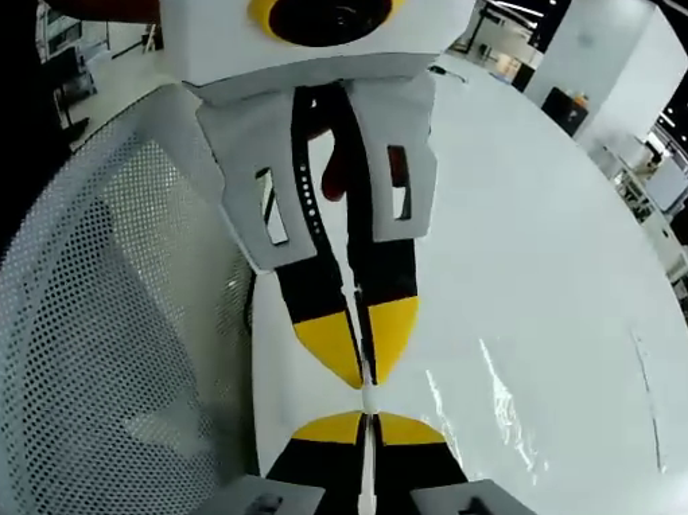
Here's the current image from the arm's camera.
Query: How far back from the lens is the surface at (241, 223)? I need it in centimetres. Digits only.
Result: 9.8
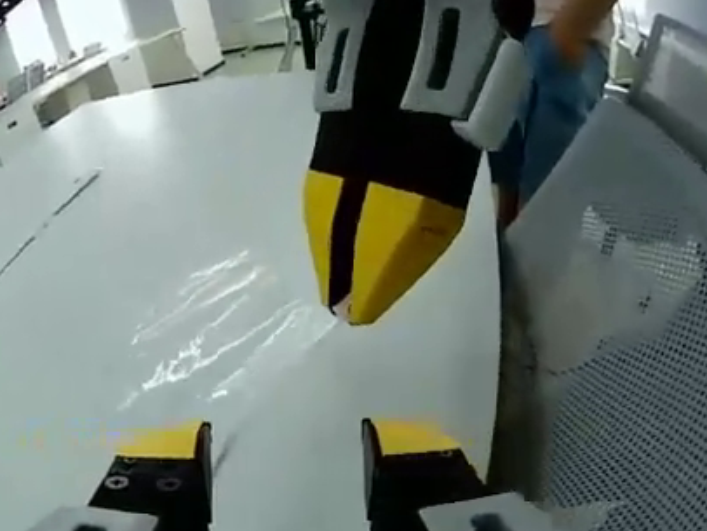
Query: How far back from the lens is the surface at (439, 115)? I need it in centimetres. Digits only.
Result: 9.6
